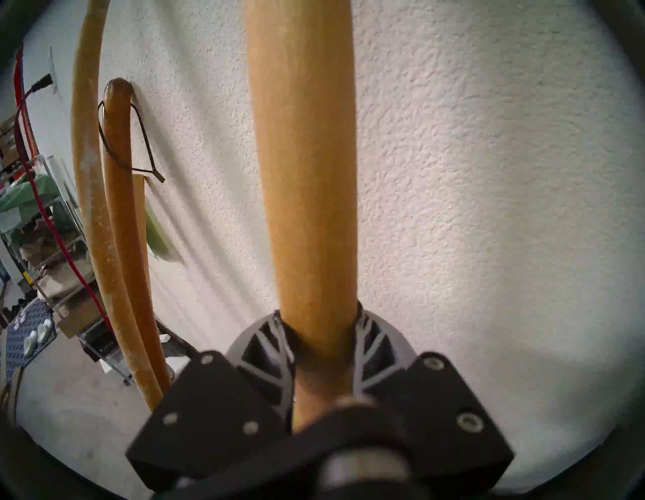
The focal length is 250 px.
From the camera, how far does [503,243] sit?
0.440 feet

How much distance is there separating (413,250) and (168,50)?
0.851 feet

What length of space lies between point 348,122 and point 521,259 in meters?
0.137

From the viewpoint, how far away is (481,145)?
11.4cm

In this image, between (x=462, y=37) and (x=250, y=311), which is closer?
(x=462, y=37)

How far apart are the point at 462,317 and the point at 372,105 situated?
164mm

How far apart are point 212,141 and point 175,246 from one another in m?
0.251

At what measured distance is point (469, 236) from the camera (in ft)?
0.469

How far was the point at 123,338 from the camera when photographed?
0.713 ft

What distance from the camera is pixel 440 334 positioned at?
0.201 m

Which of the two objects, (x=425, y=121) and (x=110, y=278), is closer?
(x=425, y=121)

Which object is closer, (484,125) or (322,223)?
(322,223)

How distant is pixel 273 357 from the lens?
0.284 feet

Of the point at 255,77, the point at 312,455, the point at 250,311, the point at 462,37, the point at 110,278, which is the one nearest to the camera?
the point at 312,455

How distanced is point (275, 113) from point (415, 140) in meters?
0.093

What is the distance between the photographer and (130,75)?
0.216 meters

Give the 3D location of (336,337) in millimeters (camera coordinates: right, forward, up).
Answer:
(7, 103, -39)

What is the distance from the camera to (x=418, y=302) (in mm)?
193

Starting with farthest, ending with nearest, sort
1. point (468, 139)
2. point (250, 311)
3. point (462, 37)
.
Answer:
point (250, 311), point (468, 139), point (462, 37)

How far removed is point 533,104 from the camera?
3.58 inches

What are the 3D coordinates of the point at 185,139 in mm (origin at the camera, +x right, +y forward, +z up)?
(-132, 227, 105)

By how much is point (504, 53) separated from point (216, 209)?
0.892ft

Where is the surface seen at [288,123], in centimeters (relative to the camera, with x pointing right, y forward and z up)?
(-0.8, 6.7, 3.4)
